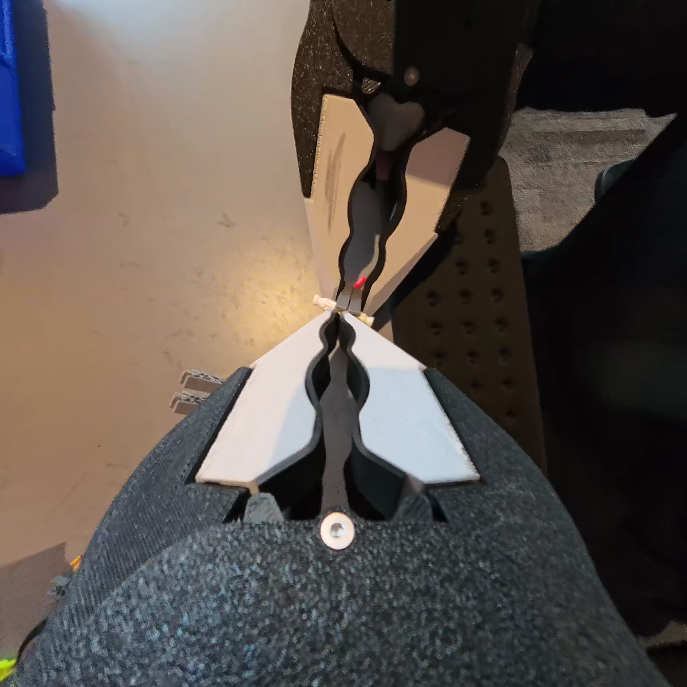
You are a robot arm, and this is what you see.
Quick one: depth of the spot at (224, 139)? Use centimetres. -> Approximately 22.6 cm
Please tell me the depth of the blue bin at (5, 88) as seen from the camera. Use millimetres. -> Approximately 189 mm
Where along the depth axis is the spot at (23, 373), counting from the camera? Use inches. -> Approximately 8.1 in
